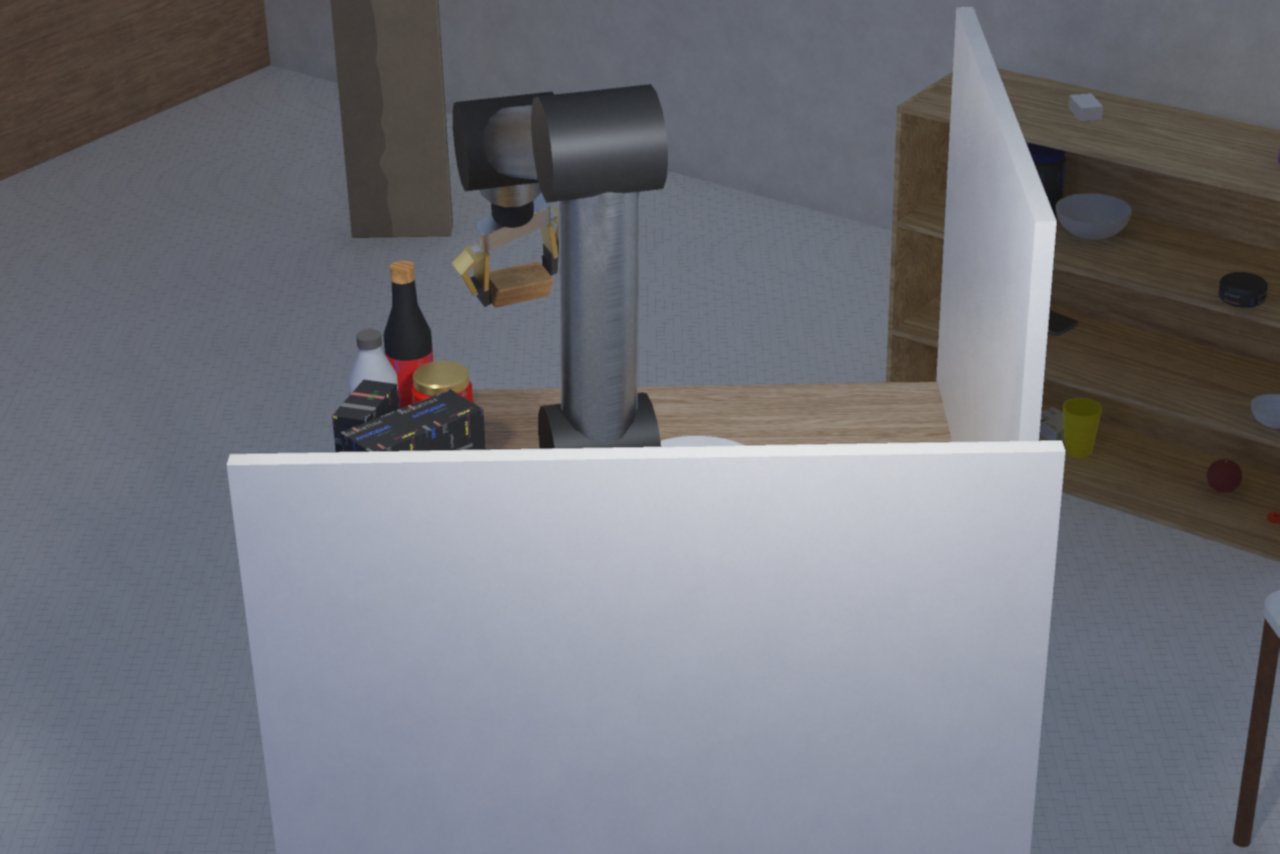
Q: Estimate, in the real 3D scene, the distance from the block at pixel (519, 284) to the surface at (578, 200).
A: About 0.61 m, straight-line.
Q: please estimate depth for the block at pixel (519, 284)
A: Somewhere near 2.84 m.
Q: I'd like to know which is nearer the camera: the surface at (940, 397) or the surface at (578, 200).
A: The closer one is the surface at (578, 200).
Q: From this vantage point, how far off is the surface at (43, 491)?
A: Approximately 4.54 m.
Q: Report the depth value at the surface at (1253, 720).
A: Depth: 3.41 m.
